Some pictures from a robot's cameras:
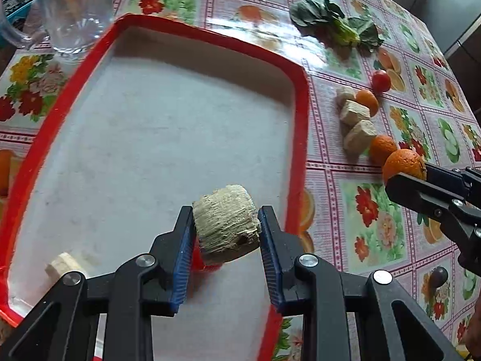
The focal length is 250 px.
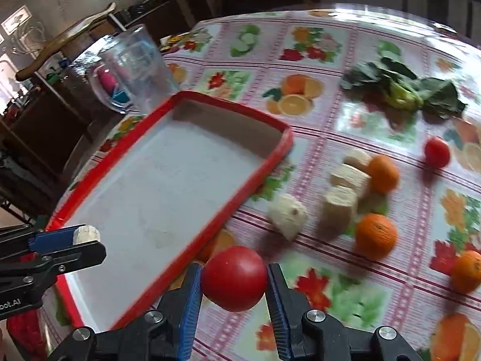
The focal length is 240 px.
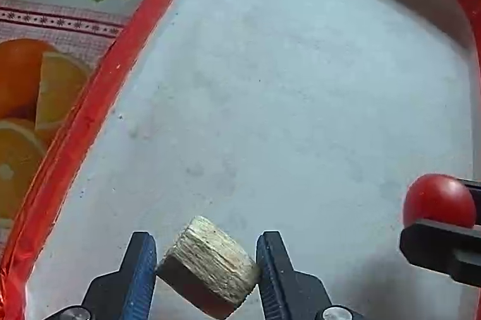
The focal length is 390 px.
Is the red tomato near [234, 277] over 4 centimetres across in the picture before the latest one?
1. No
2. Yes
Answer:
1
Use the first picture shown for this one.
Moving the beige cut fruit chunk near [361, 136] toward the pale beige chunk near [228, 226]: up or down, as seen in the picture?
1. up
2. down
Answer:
2
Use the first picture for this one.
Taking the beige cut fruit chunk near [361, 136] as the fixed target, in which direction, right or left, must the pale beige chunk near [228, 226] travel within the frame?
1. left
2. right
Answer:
2
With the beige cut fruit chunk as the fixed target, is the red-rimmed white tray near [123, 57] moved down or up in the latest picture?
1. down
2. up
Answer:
1
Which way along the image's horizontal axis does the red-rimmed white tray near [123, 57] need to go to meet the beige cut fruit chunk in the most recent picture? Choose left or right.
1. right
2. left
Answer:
1
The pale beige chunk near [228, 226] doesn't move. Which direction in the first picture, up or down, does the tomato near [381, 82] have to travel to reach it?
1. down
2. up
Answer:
1
